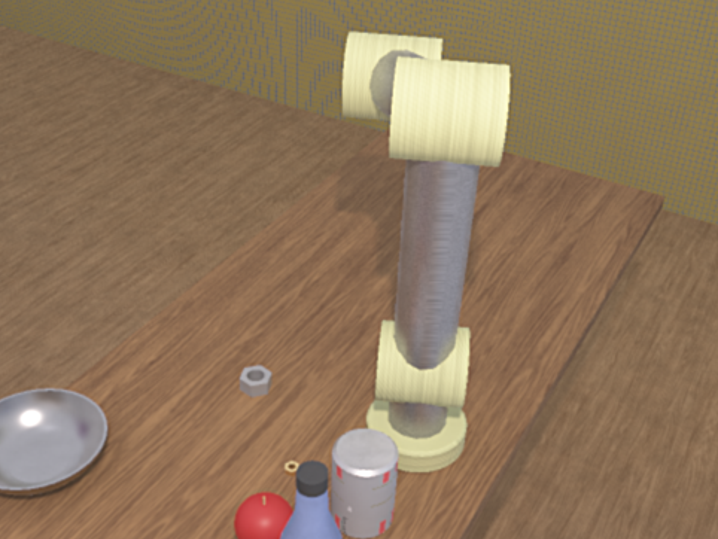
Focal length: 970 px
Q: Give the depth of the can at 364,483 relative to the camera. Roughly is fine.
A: 3 feet
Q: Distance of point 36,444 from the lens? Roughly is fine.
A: 4 feet
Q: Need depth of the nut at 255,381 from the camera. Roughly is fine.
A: 4 feet
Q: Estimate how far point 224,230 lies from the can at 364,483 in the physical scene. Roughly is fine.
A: 7 feet
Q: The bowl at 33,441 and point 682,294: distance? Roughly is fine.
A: 7 feet
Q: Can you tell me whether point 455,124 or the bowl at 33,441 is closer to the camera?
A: point 455,124
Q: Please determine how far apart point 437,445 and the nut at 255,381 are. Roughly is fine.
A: 1 foot
